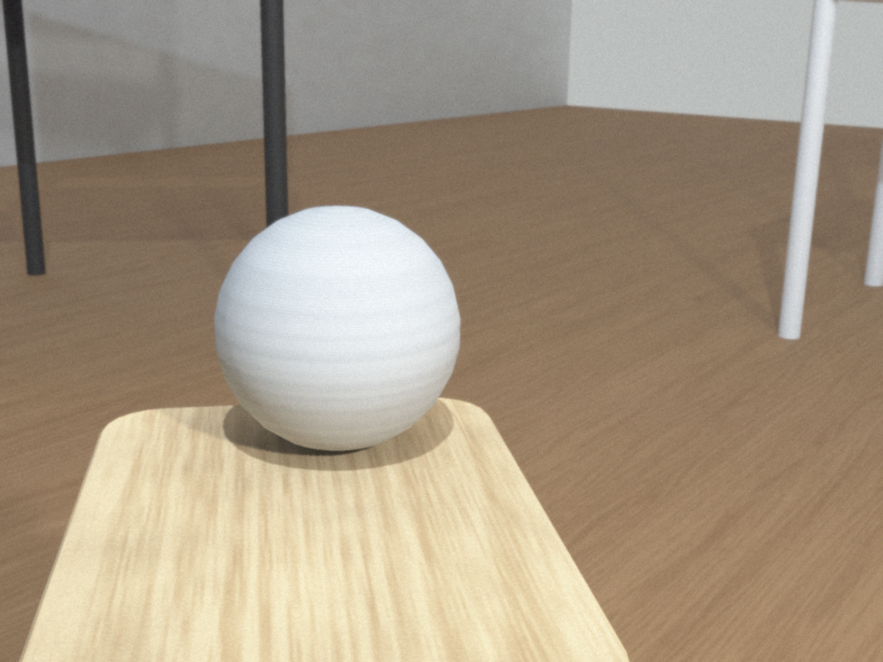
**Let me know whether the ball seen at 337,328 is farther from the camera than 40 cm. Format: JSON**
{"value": false}

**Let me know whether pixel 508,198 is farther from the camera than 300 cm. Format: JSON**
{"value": false}

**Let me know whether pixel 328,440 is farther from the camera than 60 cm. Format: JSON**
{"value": false}

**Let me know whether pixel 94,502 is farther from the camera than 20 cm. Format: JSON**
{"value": true}

